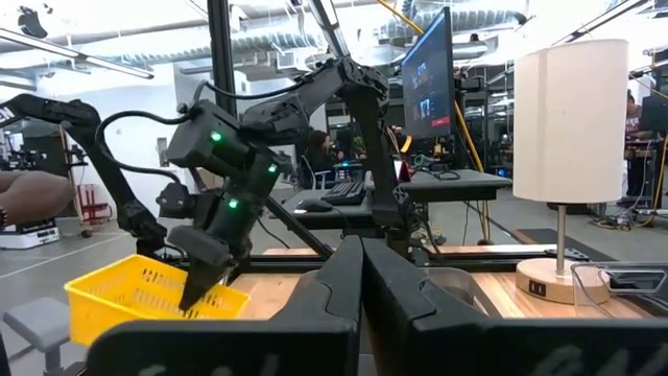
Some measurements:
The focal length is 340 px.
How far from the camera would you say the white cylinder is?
50.0 centimeters, roughly.
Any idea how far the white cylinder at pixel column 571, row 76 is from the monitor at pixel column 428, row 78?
My estimate is 72.0 centimeters.
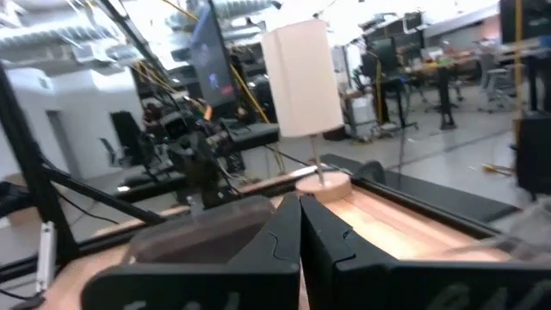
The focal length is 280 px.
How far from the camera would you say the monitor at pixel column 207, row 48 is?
119.0 centimeters, roughly.
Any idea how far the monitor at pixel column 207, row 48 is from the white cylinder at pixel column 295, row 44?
My estimate is 72.0 centimeters.
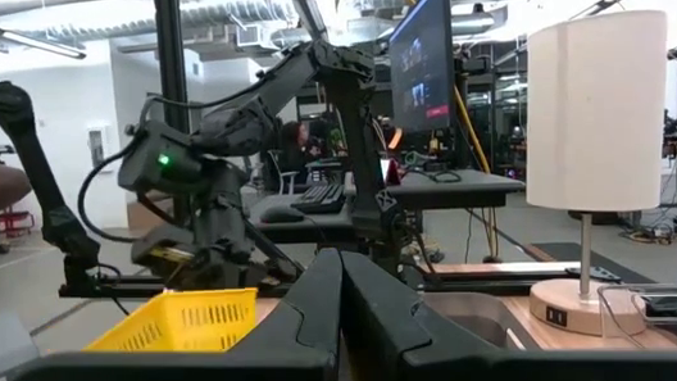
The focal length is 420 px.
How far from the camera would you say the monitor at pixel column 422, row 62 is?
118.6 centimeters, roughly.
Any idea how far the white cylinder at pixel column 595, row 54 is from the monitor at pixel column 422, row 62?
My estimate is 71.4 centimeters.
